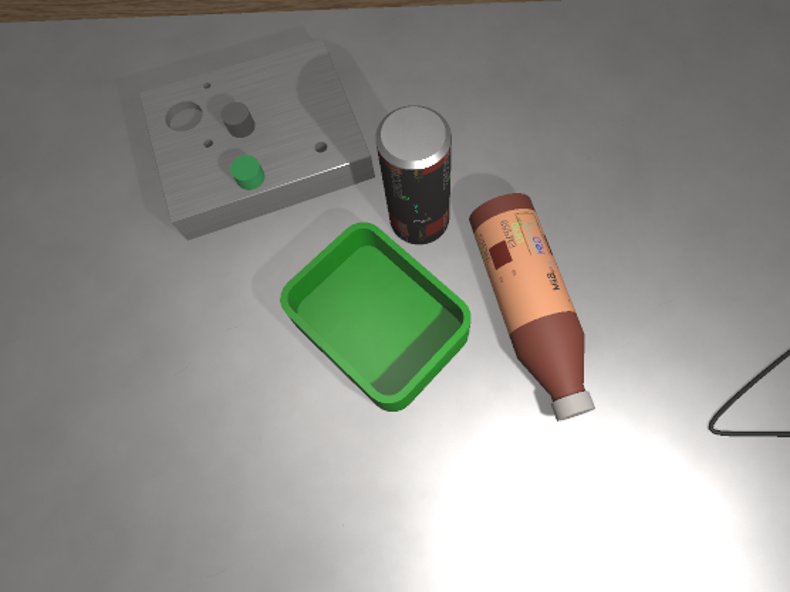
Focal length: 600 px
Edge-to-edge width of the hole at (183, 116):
0.033 metres
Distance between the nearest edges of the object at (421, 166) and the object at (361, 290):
0.015 metres
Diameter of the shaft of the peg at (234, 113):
0.024 metres
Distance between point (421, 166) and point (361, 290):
0.143 metres
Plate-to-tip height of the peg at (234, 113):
0.020 metres
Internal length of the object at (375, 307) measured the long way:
0.118 metres
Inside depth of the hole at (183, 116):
0.010 metres
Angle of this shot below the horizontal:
70 deg
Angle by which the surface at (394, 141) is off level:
0 deg
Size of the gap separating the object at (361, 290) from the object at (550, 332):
0.025 metres
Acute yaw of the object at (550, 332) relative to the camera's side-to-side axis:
75 deg
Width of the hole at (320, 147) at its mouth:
0.011 metres
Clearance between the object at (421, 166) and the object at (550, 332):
0.018 metres
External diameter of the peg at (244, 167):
0.024 metres
